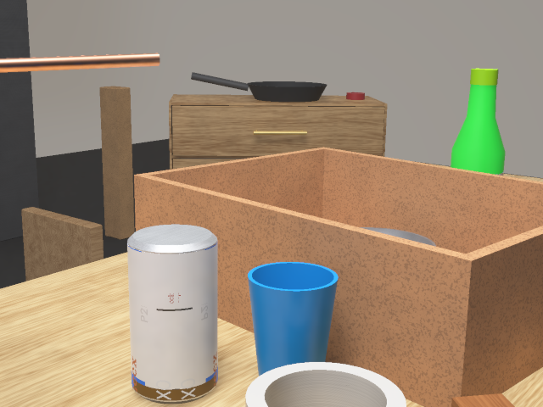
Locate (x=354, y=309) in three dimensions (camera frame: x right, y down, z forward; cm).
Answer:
(6.5, 8.4, 58.1)

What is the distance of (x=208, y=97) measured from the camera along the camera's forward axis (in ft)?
7.366

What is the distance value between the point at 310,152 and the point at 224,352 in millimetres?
380

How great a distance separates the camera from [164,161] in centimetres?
549.1

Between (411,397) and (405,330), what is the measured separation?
52 mm

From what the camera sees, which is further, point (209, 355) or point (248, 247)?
point (248, 247)

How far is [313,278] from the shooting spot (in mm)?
578

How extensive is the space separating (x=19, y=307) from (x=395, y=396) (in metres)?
0.423

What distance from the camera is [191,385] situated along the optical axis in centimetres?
54.1

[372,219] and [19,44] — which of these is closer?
[372,219]

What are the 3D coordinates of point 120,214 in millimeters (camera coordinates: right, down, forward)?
(-695, 49, 3403)

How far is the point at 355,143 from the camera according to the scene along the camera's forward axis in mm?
2116

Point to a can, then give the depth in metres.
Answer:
(173, 312), 0.524 metres

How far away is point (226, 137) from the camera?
208.2cm

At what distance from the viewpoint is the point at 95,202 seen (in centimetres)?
417.1

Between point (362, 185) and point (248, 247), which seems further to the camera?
point (362, 185)

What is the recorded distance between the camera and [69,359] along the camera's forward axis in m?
0.614

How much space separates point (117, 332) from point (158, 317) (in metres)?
0.161
